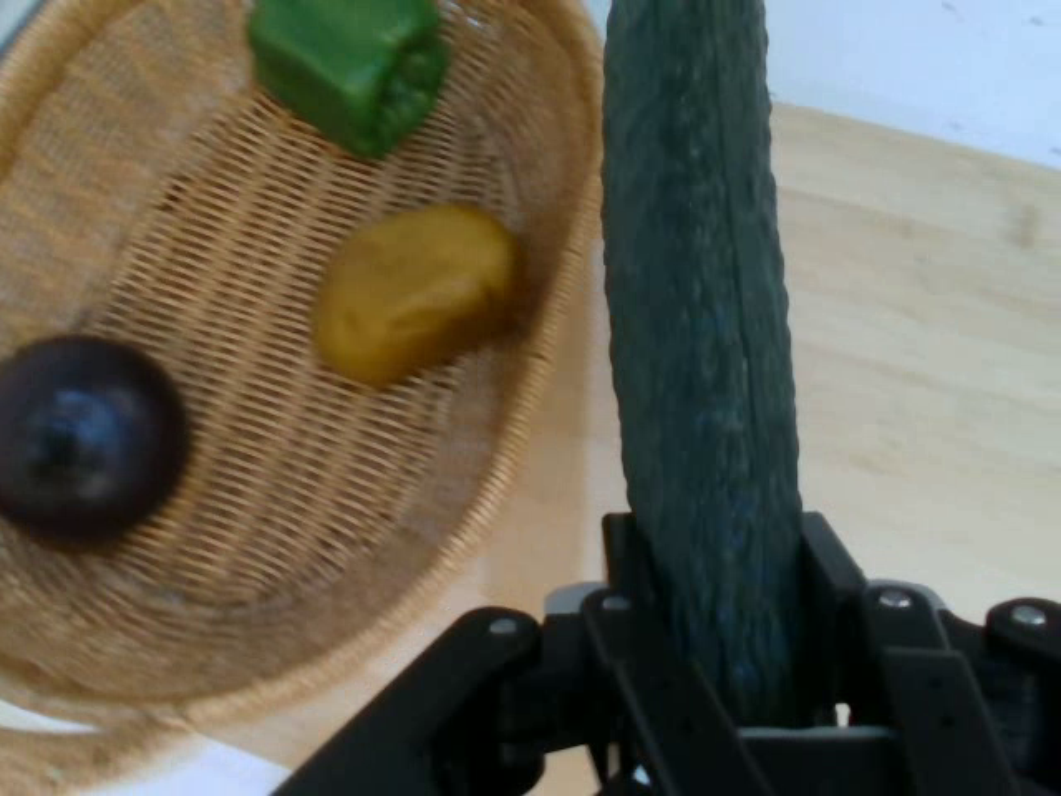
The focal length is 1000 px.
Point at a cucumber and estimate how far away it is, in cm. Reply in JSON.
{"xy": [693, 282], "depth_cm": 16.4}
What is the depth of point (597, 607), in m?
0.132
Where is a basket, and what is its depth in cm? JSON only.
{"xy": [174, 211], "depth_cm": 47.5}
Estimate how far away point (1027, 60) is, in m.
0.469
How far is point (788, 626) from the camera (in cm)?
15.2
